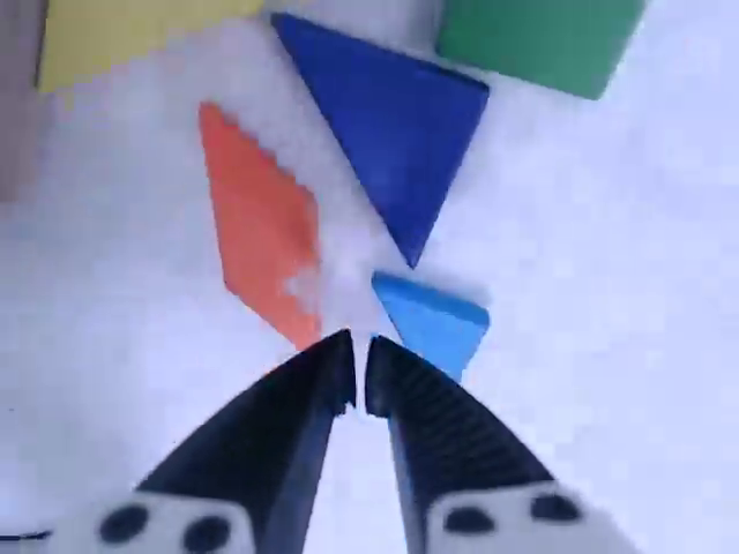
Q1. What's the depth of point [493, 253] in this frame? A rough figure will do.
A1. About 14cm

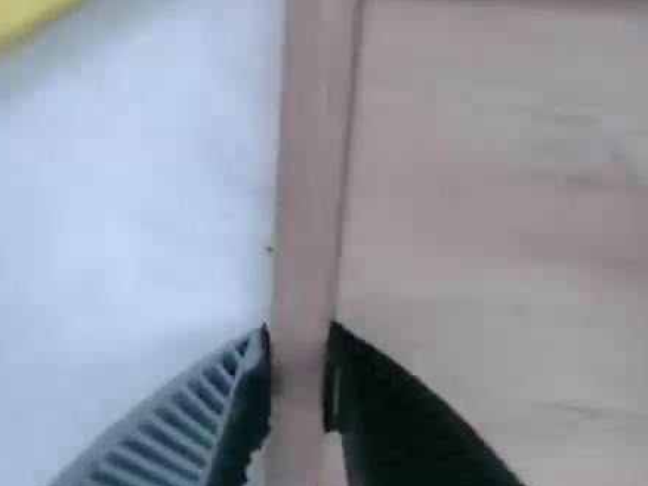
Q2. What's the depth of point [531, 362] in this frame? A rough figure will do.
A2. About 12cm

